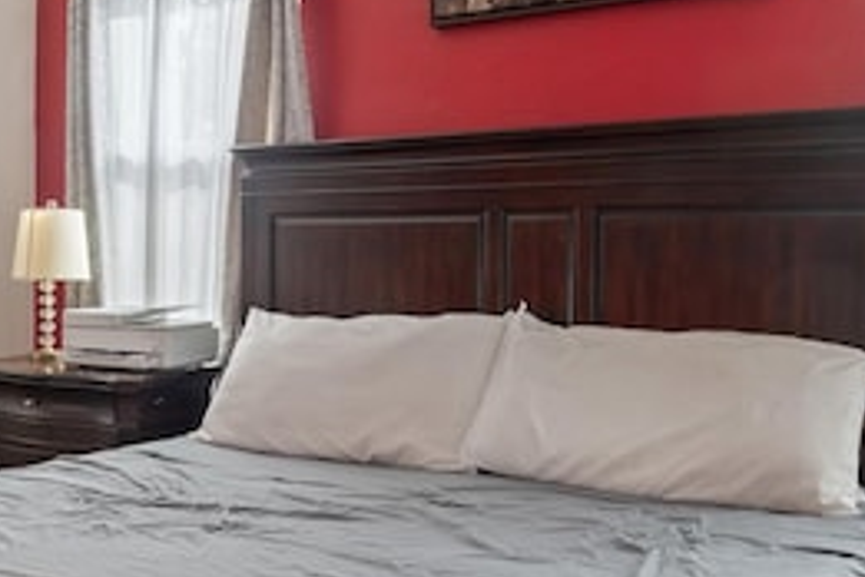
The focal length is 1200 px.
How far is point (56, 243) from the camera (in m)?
3.88
